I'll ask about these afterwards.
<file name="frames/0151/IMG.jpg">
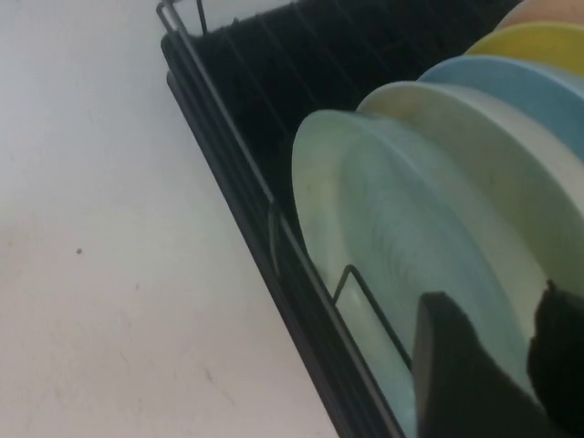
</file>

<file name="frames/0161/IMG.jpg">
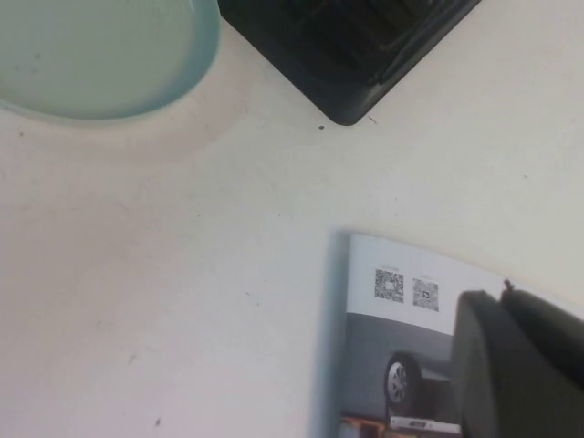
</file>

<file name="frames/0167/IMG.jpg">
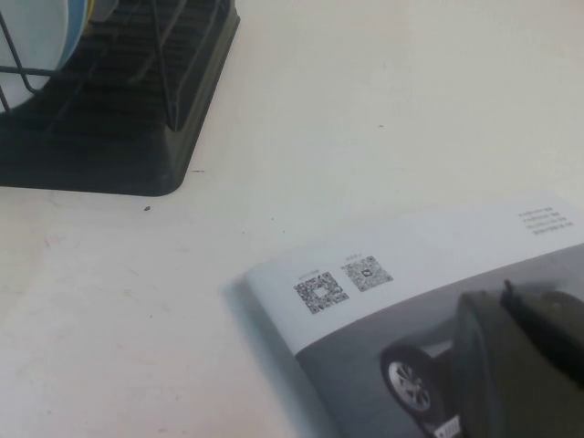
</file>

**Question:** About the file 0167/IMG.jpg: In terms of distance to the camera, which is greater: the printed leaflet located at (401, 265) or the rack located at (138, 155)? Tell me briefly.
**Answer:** The rack sits farther back.

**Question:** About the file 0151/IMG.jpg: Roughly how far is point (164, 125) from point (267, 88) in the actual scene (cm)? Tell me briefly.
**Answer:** Around 8.3 centimetres.

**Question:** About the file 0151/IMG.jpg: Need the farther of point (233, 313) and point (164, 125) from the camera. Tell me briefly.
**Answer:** Point (164, 125).

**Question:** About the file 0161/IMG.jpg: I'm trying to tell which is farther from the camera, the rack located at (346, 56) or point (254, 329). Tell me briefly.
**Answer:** Probably the rack located at (346, 56).

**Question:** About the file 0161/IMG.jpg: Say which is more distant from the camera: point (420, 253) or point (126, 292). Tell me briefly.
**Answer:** Point (420, 253) is farther.

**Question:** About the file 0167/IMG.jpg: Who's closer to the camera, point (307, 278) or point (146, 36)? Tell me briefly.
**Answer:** The closer one is point (307, 278).

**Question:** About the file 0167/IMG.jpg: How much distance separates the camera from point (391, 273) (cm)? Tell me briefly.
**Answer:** Roughly 27.9 centimetres from the viewpoint.

